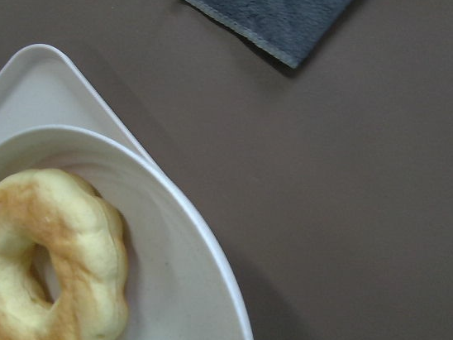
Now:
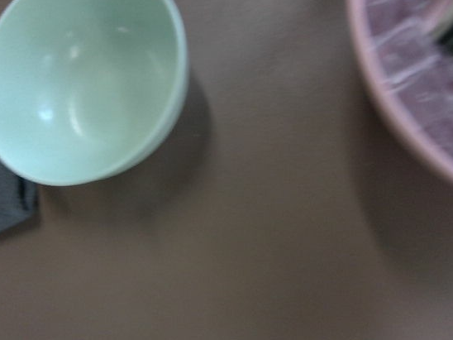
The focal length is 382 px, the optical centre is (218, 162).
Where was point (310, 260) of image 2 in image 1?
out of view
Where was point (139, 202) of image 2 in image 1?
out of view
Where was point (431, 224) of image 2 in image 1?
out of view
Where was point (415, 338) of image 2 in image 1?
out of view
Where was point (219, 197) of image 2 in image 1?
out of view
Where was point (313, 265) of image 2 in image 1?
out of view
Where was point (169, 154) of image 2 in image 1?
out of view
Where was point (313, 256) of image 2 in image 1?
out of view
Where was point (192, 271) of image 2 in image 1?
out of view
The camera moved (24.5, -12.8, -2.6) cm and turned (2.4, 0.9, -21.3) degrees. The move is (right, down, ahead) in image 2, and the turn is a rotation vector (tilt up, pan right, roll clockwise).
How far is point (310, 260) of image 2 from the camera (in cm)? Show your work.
In image 1: out of view, so can't triangulate
Depth ~ 25.7 cm
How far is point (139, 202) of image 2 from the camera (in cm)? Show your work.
In image 1: out of view, so can't triangulate
Depth ~ 29.0 cm
